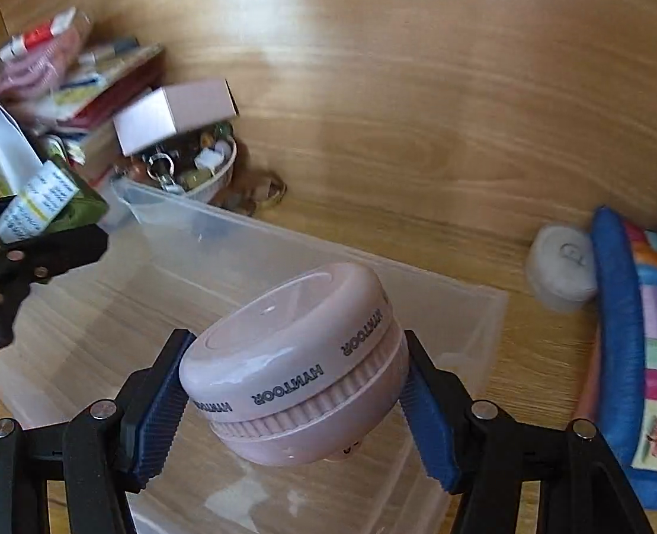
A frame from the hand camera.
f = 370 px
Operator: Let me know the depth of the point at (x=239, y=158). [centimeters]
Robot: 31.6 centimeters
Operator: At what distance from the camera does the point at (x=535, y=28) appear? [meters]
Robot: 0.158 meters
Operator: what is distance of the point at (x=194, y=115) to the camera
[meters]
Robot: 0.237 meters
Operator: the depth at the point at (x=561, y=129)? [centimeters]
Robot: 19.8 centimeters
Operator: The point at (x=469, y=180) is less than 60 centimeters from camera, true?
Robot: yes
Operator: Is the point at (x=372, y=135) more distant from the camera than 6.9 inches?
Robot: yes
